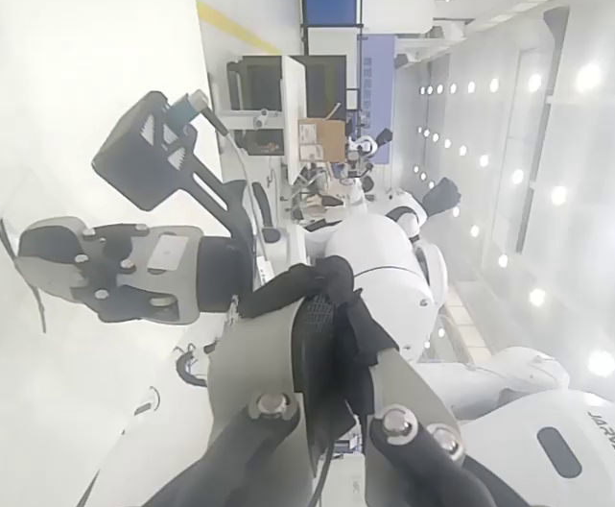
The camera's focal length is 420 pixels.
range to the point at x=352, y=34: 6.1 m.
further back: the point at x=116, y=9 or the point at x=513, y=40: The point at x=513, y=40.
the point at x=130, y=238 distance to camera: 0.3 m.
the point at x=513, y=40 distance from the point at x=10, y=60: 7.1 m.
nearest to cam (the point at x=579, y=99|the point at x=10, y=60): The point at x=10, y=60.
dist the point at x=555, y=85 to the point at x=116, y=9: 6.4 m.
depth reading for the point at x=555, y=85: 5.6 m.
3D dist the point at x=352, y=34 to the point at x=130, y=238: 6.5 m.
